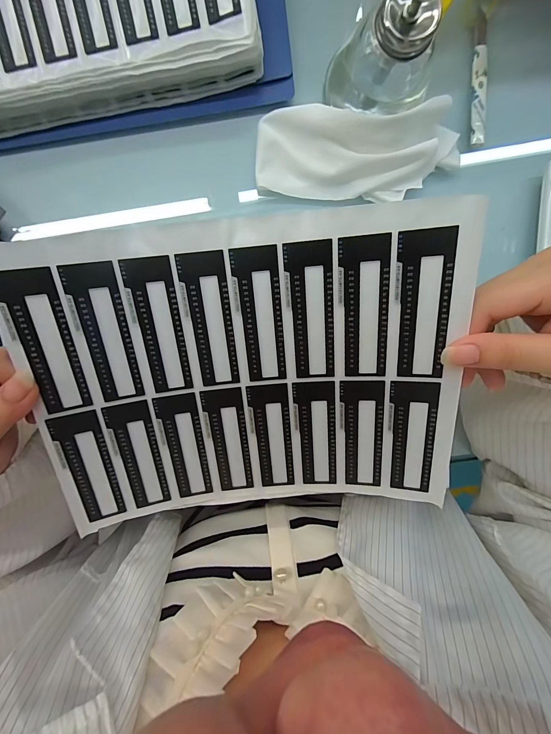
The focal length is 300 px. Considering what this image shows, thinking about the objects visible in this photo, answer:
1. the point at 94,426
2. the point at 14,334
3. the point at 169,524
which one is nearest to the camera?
the point at 14,334

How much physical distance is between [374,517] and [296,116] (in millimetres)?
355

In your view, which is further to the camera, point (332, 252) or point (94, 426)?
point (94, 426)

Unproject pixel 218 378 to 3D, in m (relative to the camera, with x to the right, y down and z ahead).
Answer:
(-0.040, 0.007, 0.206)

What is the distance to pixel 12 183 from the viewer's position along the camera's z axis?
24.7 centimetres

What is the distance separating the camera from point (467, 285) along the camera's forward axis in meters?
0.17

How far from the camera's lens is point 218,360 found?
0.658ft

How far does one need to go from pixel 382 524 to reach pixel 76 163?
1.398ft

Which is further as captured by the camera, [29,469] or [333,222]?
[29,469]

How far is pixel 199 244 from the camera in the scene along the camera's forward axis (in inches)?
6.81

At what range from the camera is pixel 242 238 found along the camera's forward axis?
0.17 meters

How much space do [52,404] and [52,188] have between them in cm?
21.5

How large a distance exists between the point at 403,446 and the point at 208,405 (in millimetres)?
140

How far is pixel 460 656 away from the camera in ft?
0.59

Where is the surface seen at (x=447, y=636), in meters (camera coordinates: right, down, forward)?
(0.103, 0.162, 0.191)

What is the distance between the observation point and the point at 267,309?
0.19 m

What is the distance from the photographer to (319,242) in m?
0.17

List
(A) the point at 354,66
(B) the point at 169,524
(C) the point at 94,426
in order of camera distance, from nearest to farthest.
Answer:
(C) the point at 94,426, (A) the point at 354,66, (B) the point at 169,524

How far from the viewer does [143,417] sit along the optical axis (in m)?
0.21

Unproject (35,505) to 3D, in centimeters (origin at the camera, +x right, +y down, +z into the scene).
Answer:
(-19.7, 11.3, 24.3)

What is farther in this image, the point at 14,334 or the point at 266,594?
the point at 266,594

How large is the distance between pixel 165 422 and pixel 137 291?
9.2 centimetres

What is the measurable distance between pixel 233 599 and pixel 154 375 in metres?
0.17
